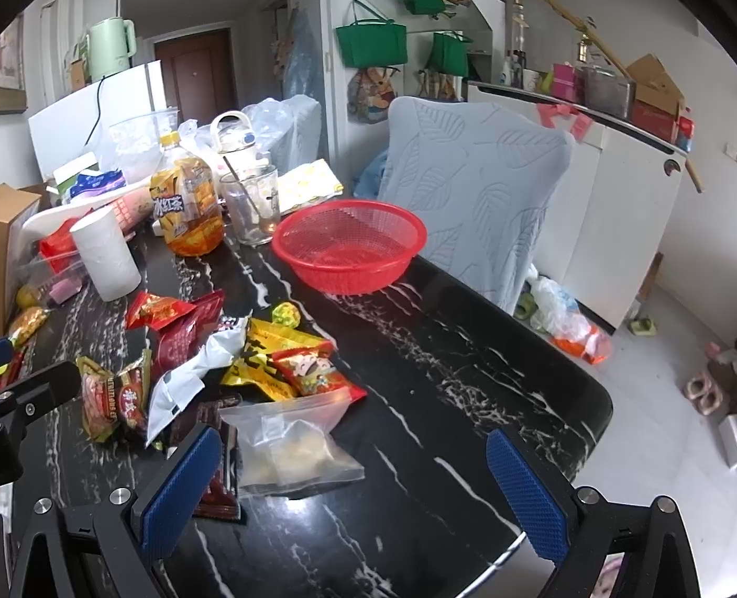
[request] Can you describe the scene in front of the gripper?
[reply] The gripper is over a cluttered table in a home, with small packaged items gathered on its left side. Containers and household goods stand toward the back of the table, next to a covered chair. Beyond it are a white cabinet with things piled on top and a pale floor with some bags and shoes.
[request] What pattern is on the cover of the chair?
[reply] The chair cover has a leaf pattern.
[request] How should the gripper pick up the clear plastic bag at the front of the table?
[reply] Pinch a loose edge of the bag gently and lift it slowly, so the contents aren't crushed or spilled.
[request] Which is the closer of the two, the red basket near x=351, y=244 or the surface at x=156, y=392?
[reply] the surface at x=156, y=392
